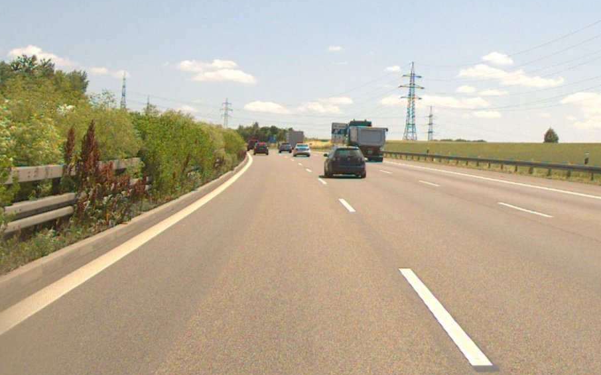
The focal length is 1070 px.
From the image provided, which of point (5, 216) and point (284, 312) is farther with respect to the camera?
point (5, 216)

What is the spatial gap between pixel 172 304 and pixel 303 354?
2.83m

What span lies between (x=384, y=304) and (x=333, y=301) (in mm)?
517

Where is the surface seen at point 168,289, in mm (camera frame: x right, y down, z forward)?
(-1370, 1019, 11337)

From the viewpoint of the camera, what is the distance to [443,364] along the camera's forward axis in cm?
755

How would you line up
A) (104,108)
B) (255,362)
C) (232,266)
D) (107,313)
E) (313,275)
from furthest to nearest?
(104,108) → (232,266) → (313,275) → (107,313) → (255,362)

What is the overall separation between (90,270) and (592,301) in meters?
6.01

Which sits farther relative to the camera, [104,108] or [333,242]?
[104,108]

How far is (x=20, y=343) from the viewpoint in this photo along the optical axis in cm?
840

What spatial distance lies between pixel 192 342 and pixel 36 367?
1340 mm

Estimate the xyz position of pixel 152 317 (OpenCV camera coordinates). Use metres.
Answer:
(-1.30, 1.09, 9.58)

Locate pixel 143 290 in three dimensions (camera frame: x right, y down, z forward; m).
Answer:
(-1.64, 1.02, 11.36)

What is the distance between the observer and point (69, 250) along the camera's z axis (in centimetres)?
1390

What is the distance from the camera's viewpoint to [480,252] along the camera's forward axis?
15.4 m

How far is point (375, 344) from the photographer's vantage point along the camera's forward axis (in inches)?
327

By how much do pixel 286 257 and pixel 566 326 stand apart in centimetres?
609

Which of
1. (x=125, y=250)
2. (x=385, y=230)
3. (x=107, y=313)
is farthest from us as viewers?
(x=385, y=230)

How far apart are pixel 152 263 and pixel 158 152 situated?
12.0 m

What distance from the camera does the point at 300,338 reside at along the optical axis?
8571mm

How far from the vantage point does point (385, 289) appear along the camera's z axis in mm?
11471

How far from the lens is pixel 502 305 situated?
1016cm

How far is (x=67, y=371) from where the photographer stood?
7.39 m

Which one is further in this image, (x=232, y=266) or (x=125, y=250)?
(x=125, y=250)
